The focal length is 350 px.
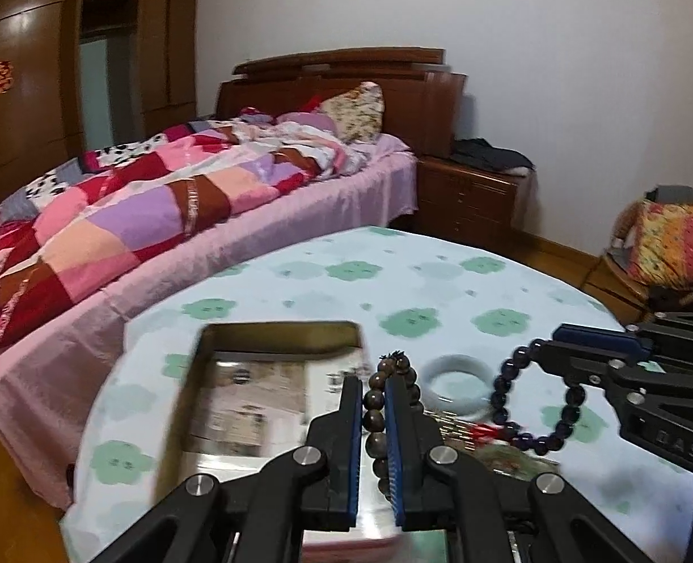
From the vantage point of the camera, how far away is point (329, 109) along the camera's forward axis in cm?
176.9

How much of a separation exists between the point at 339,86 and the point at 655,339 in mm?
2107

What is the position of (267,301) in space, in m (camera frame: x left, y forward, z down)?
(0.092, 0.403, 0.023)

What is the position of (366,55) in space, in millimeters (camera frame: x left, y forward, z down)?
(-96, 1747, -1333)

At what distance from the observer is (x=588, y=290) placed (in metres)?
1.061

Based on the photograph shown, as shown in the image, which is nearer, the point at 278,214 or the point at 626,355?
the point at 626,355

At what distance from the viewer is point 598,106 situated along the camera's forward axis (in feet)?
4.121

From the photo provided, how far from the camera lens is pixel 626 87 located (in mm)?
1107

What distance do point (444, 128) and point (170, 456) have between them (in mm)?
1804

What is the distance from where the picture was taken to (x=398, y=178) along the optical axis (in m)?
1.571

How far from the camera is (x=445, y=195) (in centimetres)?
162.9

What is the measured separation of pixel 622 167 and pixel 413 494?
1974mm

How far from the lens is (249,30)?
228.9 cm

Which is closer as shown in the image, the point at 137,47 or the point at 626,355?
the point at 626,355

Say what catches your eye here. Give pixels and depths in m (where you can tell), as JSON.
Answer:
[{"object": "open tin box", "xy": [280, 326], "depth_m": 0.309}, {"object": "round table", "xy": [479, 292], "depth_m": 0.416}, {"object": "pale jade bangle", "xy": [456, 376]}, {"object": "brown wooden bead bracelet", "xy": [374, 441]}, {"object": "cushion", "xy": [677, 241]}]

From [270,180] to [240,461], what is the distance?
1.075 meters

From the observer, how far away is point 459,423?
24.3 cm

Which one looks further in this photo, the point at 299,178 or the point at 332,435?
the point at 299,178
